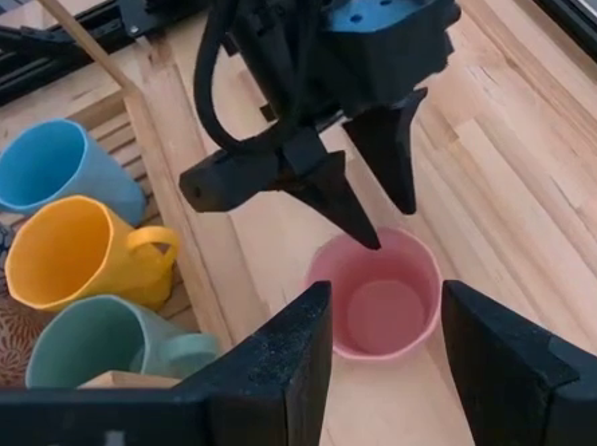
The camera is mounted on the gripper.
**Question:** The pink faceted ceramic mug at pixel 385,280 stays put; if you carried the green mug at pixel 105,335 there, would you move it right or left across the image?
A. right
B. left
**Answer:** A.

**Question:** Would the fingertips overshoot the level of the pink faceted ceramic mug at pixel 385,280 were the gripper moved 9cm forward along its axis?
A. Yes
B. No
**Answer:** B.

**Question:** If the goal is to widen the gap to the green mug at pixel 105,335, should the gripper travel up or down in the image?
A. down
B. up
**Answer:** B.

